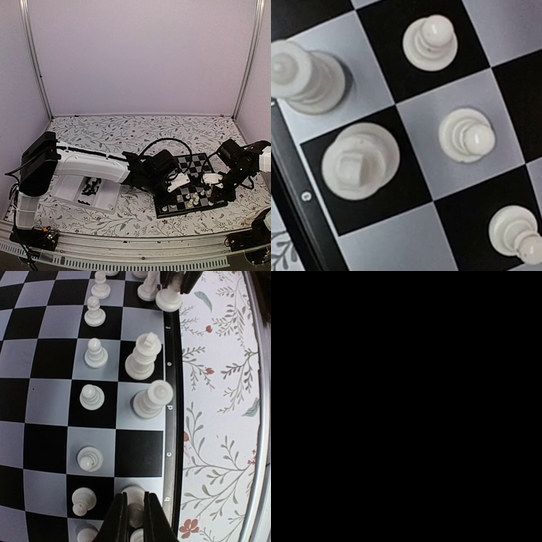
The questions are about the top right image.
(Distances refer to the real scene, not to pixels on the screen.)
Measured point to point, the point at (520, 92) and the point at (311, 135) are 66mm apart.
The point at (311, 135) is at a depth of 116mm.
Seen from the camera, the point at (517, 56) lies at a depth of 118mm.
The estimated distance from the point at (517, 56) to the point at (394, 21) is 39mm.
